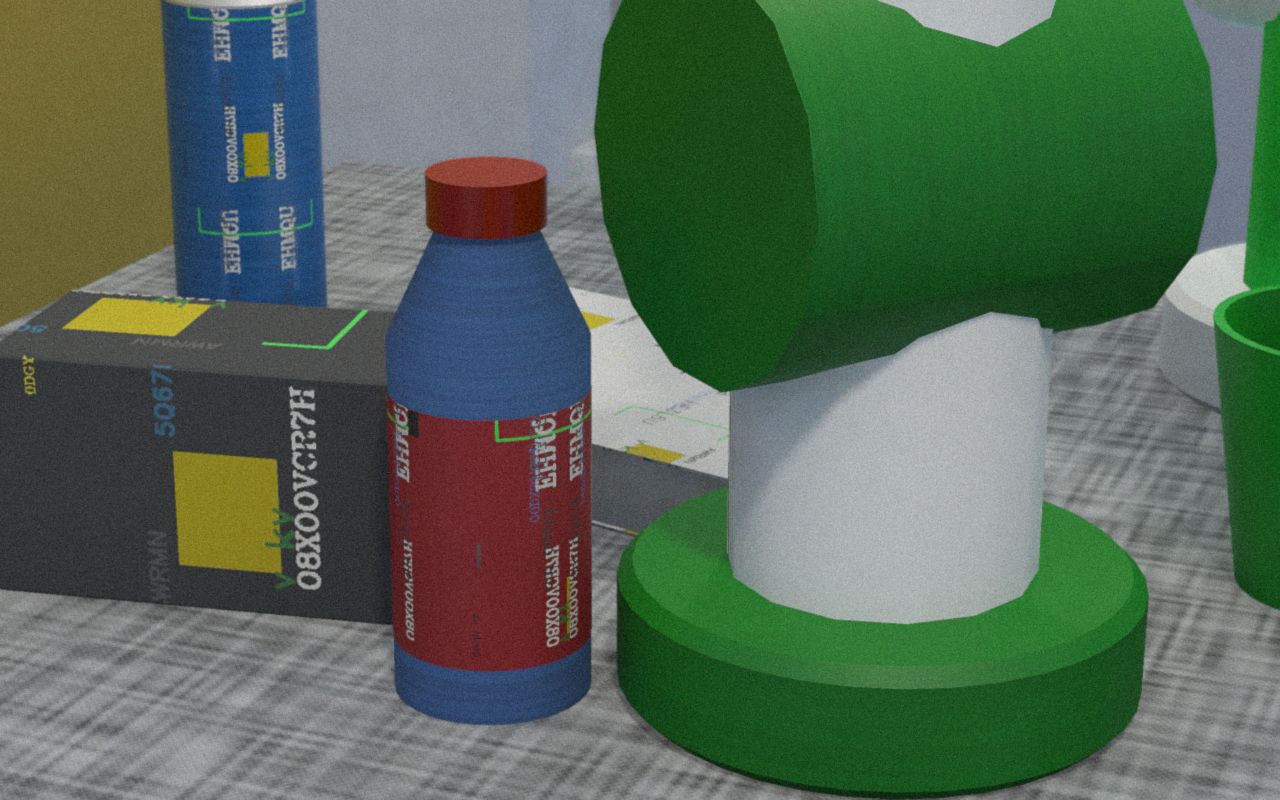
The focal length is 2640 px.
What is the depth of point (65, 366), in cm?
71.8
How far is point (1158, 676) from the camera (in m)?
0.697
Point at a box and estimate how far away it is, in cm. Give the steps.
Location: (198, 455)
Opposite edges: (188, 606), (208, 300)
Span in pixels = sqrt((208 - 188)**2 + (606 - 300)**2) = 307 px
Actual span ~ 9.0 cm
Distance = focal length * actual span / span in pixels = 2640 * 9.0 / 307 = 77.4 cm
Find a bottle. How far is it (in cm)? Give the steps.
Location: (490, 458)
Opposite edges: (484, 157), (495, 724)
Span in pixels = sqrt((495 - 484)**2 + (724 - 157)**2) = 567 px
Actual span ~ 14.2 cm
Distance = focal length * actual span / span in pixels = 2640 * 14.2 / 567 = 66.1 cm
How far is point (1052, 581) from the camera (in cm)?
66.8
